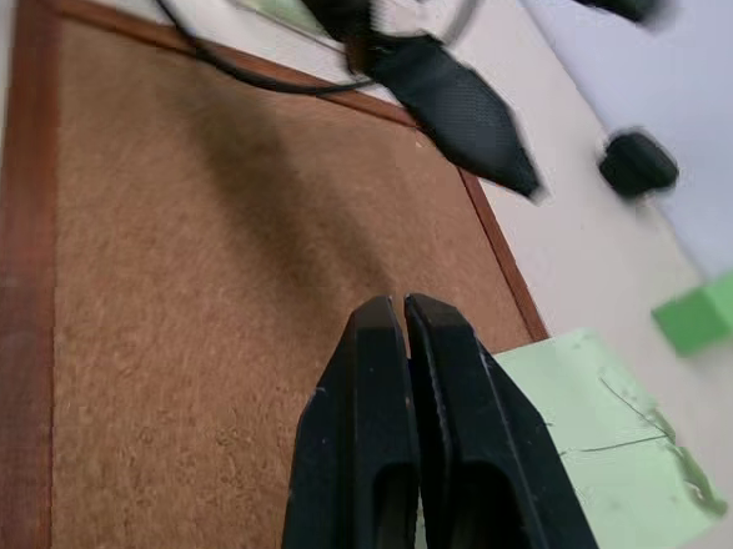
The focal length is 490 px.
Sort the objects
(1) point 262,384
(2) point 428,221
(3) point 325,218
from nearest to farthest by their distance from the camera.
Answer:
(1) point 262,384, (3) point 325,218, (2) point 428,221

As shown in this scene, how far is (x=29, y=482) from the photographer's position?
0.13 meters

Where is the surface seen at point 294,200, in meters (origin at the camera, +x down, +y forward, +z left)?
(-0.038, 0.247, 0.037)

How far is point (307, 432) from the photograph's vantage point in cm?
6.5

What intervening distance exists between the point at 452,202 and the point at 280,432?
0.696 ft

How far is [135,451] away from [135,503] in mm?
15

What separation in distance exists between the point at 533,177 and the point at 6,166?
17.9 cm

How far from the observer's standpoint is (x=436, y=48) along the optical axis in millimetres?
160

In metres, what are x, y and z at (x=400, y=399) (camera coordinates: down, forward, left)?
(0.017, 0.066, -0.004)

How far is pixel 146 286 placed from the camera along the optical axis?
0.18m

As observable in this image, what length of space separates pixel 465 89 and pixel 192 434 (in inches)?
5.60

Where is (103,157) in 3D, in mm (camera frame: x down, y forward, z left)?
(-48, 195, 107)

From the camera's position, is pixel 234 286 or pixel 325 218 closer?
pixel 234 286

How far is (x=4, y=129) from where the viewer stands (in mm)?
175

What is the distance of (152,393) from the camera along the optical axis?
0.16 m

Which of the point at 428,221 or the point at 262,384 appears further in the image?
the point at 428,221

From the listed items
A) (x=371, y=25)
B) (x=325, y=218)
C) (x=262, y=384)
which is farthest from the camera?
(x=325, y=218)

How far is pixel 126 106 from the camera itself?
0.706ft

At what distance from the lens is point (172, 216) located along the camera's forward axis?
200 millimetres

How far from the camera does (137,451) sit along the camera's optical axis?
0.15 m

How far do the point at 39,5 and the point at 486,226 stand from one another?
0.923ft

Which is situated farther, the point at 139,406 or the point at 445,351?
the point at 139,406

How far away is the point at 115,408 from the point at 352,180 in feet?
0.59
